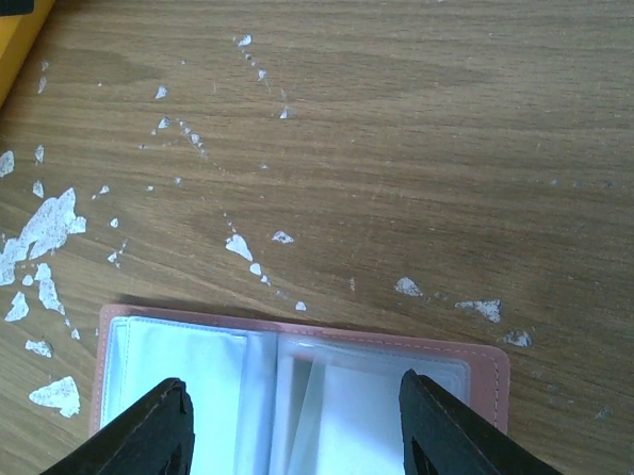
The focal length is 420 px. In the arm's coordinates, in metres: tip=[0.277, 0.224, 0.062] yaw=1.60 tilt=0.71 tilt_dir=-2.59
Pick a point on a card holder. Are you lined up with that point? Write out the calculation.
Card holder: at (304, 367)
Spot straight below the gripper: (345, 377)
Offset right in the image ≈ -0.015 m
Offset up in the image ≈ 0.002 m
Image right, in the arm's axes = (cos(yaw), sin(yaw)) = (cos(1.60), sin(1.60)) = (-0.029, 1.000)
Image up, in the arm's axes = (-sin(yaw), cos(yaw)) = (-1.000, -0.029)
Move = offset right · image right + offset up · image up = -0.015 · (-0.029, 1.000) + 0.002 · (-1.000, -0.029) = (-0.002, -0.015) m
Target = tip + move = (0.277, 0.224) + (-0.002, -0.015) = (0.275, 0.209) m
Length of the move = √((-0.002)² + (-0.015)²) = 0.015 m
Lined up (within 0.02 m)? 0.015 < 0.02, so yes
